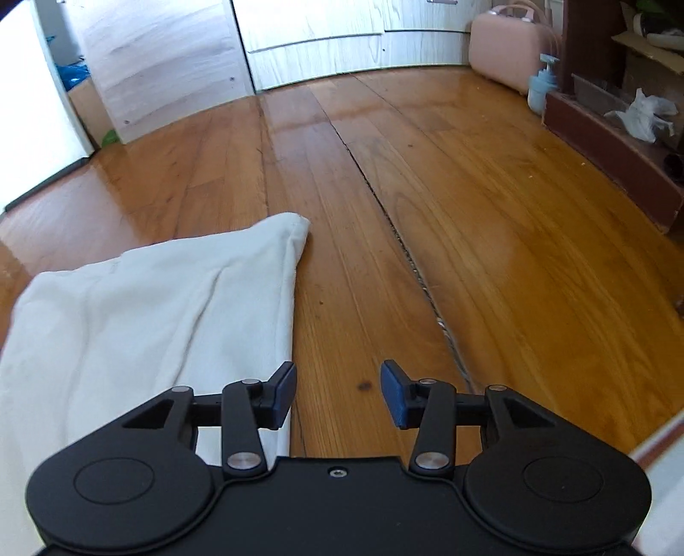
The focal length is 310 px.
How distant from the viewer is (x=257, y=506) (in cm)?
4.4

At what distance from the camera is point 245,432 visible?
0.066 meters

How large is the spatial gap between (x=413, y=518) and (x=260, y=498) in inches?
1.04

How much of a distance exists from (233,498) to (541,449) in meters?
0.064

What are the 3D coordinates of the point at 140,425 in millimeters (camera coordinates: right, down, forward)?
(-53, 35, 69)

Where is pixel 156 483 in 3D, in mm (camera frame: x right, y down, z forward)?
(-33, 34, 44)

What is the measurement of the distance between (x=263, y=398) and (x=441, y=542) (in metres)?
0.071

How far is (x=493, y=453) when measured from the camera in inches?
2.14

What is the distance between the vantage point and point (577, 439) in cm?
5.2

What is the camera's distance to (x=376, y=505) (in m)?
0.045

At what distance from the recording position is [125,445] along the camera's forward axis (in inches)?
2.10

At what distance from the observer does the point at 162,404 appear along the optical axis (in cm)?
7.8

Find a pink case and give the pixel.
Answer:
(508, 46)

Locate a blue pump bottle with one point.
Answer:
[541,86]

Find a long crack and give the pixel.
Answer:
(410, 256)

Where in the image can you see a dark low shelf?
(616, 145)

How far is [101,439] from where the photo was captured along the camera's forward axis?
53mm

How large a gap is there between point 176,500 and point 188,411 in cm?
3.8
